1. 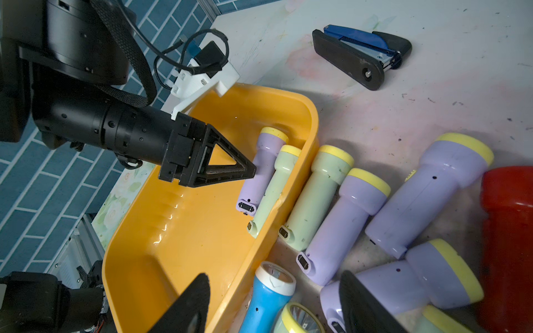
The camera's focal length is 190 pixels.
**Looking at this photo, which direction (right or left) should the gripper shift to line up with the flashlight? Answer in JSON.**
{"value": "right"}

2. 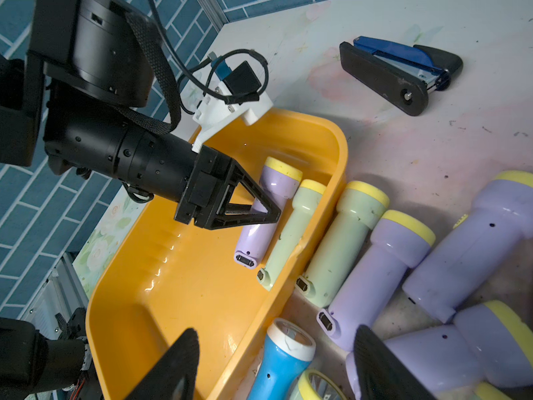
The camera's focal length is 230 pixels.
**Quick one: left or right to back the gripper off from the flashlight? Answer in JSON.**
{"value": "left"}

